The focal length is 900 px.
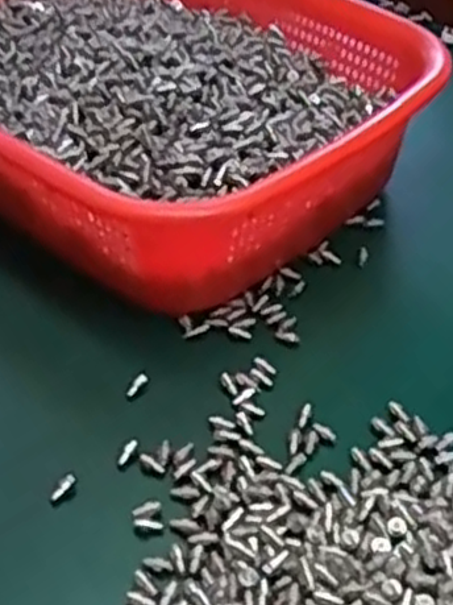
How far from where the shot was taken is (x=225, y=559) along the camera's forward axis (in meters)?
0.301

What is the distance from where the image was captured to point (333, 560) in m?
0.295

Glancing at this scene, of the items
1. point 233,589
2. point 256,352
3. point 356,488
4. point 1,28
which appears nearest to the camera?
point 233,589

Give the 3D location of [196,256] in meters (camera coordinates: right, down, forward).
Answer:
(-0.011, -0.018, 0.348)

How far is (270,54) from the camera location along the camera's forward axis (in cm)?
46.9

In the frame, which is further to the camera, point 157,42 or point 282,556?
point 157,42

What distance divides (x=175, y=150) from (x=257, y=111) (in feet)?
0.162

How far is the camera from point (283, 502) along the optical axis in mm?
314

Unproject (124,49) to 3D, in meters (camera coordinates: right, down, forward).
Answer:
(-0.050, -0.125, 0.438)

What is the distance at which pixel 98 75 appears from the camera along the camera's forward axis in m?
0.424

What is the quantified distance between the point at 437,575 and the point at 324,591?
0.116ft

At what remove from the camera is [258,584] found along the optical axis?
29.3 centimetres

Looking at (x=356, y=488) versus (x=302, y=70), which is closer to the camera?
(x=356, y=488)

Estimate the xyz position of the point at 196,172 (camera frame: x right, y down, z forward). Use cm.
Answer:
(-1.3, -5.6, 38.4)

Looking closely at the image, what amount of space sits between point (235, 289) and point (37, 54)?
0.176 m

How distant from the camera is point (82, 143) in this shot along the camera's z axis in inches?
15.82

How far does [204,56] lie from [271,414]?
0.638 feet

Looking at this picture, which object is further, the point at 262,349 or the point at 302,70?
the point at 302,70

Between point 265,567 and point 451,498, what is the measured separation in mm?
69

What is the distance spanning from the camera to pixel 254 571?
29.7cm

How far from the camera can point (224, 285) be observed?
38.0cm

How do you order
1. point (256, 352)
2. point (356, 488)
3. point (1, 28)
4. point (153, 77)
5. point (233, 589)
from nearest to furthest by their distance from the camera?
1. point (233, 589)
2. point (356, 488)
3. point (256, 352)
4. point (153, 77)
5. point (1, 28)
